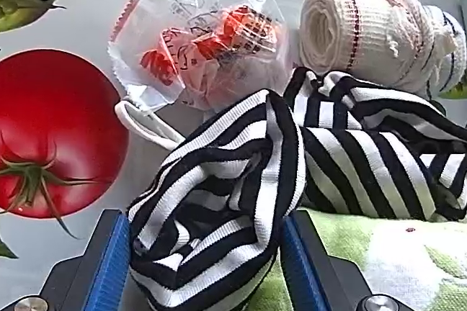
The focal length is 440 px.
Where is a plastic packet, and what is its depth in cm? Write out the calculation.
Pixel: (194, 51)
Opposite edges: (123, 7), (273, 89)
Span in pixels = sqrt((273 - 123)^2 + (89 - 7)^2) = 171 px
Actual span ≈ 6.6 cm
Depth = focal length * actual span / span in pixels = 440 * 6.6 / 171 = 17.0 cm
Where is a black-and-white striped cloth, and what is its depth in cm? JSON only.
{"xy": [338, 142], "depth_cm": 14.4}
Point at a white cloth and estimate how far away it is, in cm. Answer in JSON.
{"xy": [385, 38], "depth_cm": 16.5}
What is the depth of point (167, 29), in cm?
16.4
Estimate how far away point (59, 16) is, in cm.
17.9
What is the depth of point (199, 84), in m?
0.16
